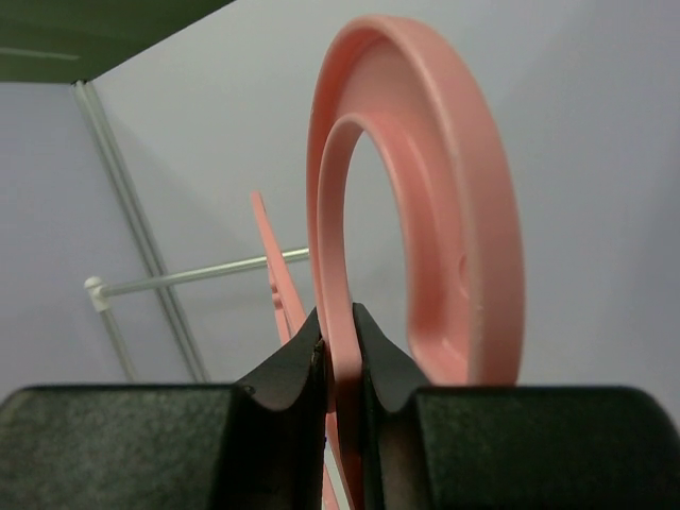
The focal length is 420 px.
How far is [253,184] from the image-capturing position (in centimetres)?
80.6

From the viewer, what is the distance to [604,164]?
0.57 m

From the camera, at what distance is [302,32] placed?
0.68 meters

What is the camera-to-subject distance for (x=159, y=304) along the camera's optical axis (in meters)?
0.97

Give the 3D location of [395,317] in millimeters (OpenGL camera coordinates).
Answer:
(96, -107, -775)

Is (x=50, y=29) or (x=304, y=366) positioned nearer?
(x=304, y=366)

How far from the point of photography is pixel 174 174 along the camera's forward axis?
87.3 centimetres

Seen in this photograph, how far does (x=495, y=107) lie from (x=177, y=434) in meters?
0.67

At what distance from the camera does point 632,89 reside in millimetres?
536

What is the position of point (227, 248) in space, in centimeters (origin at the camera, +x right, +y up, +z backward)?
(-24.6, 2.5, -87.8)

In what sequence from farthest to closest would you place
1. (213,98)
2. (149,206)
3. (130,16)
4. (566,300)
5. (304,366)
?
(130,16) → (149,206) → (213,98) → (566,300) → (304,366)

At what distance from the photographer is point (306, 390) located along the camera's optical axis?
0.08 meters

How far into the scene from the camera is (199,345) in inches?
39.85

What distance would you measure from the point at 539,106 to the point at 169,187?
28.40 inches

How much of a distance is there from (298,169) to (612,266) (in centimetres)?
53.3

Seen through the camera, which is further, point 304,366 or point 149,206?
point 149,206

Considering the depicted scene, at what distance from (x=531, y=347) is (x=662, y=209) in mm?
281

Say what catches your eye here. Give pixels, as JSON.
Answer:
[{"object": "pink hanger", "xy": [425, 214]}]
